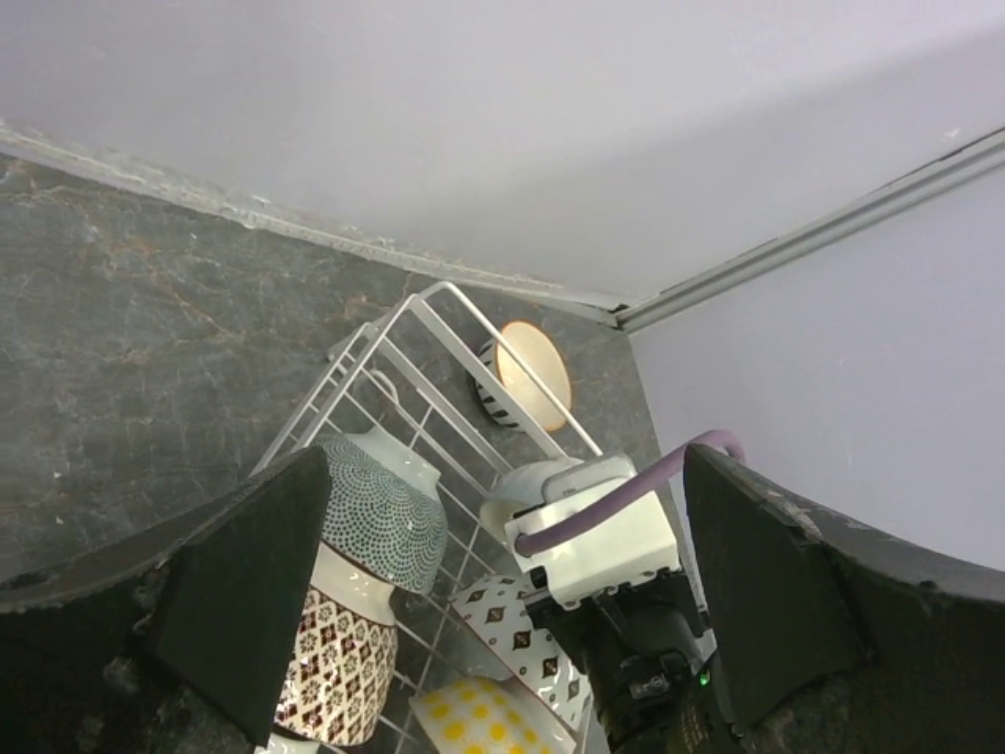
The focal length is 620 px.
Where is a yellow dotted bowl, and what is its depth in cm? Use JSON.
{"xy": [476, 715], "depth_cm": 33.5}
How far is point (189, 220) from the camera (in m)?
0.43
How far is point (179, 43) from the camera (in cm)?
31.6
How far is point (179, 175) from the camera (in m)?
0.41
